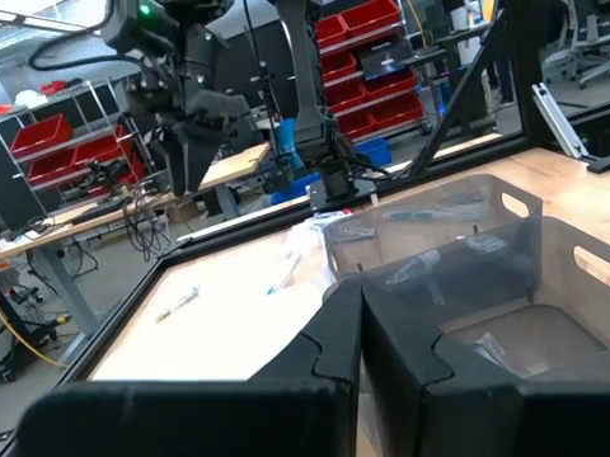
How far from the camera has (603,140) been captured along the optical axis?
675 mm

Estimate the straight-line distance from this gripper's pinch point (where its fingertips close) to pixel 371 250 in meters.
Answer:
0.37

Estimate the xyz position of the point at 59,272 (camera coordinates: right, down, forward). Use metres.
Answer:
(-1.567, 0.281, 2.684)

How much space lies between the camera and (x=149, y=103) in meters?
0.48

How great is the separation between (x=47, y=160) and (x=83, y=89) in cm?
95.0

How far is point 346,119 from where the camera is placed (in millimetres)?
4447

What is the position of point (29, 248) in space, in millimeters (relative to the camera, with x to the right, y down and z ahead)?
(-1462, 106, 2243)

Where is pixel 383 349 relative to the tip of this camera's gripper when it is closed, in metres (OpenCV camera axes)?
(0.000, 0.003, -0.029)

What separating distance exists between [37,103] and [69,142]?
0.47 meters

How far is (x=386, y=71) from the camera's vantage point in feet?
14.06

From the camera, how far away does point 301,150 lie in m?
0.70

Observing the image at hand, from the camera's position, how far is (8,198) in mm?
4761

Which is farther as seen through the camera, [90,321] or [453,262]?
[90,321]

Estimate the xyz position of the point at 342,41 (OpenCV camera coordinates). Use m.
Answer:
(0.393, -1.941, 4.257)

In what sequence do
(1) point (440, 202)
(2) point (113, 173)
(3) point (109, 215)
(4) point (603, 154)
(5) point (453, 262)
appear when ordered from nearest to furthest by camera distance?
1. (5) point (453, 262)
2. (1) point (440, 202)
3. (4) point (603, 154)
4. (3) point (109, 215)
5. (2) point (113, 173)

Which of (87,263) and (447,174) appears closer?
(447,174)

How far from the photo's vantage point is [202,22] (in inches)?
20.14

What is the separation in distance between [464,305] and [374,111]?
171.86 inches

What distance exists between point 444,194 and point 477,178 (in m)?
0.04

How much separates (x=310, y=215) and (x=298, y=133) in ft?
0.49

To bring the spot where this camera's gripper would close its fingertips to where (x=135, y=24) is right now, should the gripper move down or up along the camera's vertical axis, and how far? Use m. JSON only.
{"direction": "up", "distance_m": 0.239}

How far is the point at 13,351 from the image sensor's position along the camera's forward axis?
107.66 inches

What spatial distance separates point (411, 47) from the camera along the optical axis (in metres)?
4.23

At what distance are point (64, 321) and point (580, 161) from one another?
3504 millimetres

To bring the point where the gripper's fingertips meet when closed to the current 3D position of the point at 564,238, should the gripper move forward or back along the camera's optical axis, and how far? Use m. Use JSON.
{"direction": "forward", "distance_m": 0.189}

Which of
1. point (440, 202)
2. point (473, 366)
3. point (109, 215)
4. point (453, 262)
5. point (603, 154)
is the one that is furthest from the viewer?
point (109, 215)

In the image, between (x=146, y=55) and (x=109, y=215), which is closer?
(x=146, y=55)
